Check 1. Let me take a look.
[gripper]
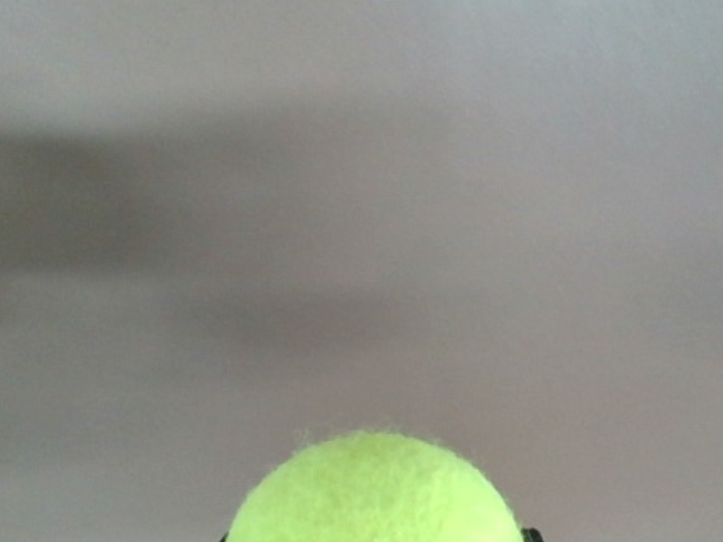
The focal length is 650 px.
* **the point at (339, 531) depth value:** 11.1 centimeters
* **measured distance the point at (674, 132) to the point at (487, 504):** 30.4 centimeters
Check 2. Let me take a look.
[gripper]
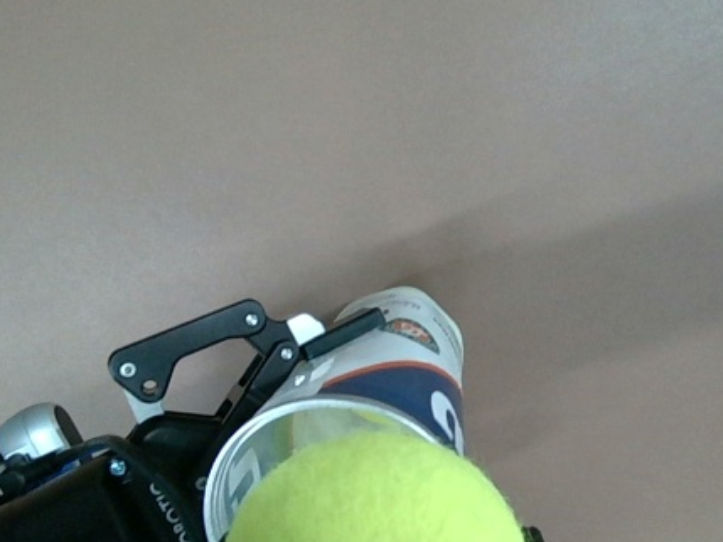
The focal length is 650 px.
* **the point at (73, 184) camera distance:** 41.5 centimeters
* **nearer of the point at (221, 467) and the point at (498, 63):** the point at (221, 467)
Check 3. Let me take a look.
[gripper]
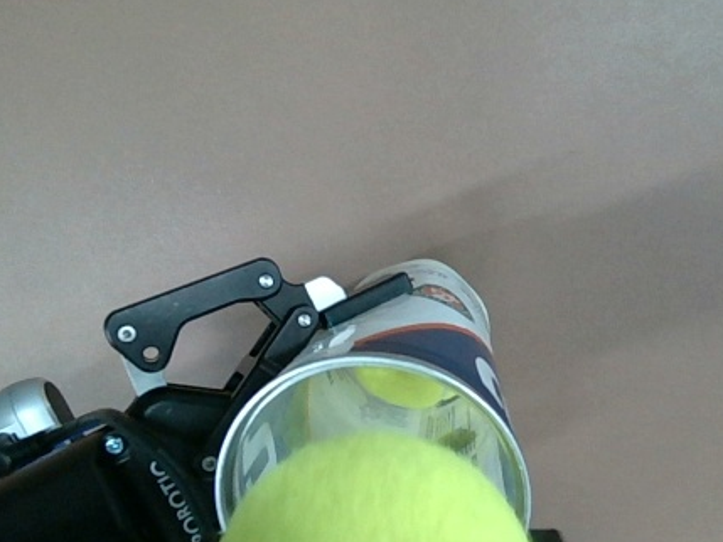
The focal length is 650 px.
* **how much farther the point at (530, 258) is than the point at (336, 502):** 23.0 centimeters
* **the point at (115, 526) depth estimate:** 18.6 centimeters
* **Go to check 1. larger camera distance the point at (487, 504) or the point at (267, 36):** the point at (267, 36)
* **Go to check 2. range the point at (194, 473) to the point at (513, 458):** 22.3 centimeters
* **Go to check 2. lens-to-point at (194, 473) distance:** 24.0 centimeters
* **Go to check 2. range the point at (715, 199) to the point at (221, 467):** 29.2 centimeters
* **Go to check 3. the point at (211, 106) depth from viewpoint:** 36.6 centimeters
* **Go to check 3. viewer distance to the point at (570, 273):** 34.5 centimeters
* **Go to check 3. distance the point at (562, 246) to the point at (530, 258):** 1.8 centimeters
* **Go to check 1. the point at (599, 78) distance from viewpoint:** 35.0 centimeters
